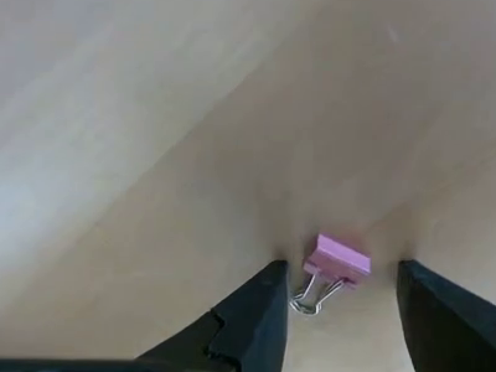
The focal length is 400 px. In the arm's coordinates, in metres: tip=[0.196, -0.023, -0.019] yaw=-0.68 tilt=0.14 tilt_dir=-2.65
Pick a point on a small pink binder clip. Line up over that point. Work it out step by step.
Small pink binder clip: pixel (337, 261)
Where the gripper would land: (333, 278)
Error right in the image ~ 0.002 m
Error up in the image ~ 0.008 m
Image right, in the arm's axes = (cos(yaw), sin(yaw)) = (cos(-0.68), sin(-0.68)) = (0.778, -0.629)
Image up, in the arm's axes = (-sin(yaw), cos(yaw)) = (0.629, 0.778)
Move = error right * image right + error up * image up = 0.002 * (0.778, -0.629) + 0.008 * (0.629, 0.778) = (0.007, 0.005) m
New position = tip + move = (0.196, -0.023) + (0.007, 0.005) = (0.203, -0.018) m
Distance to move = sqrt(0.007**2 + 0.005**2) = 0.009 m
Lined up before the move (within 0.02 m)? 0.009 < 0.02, so yes
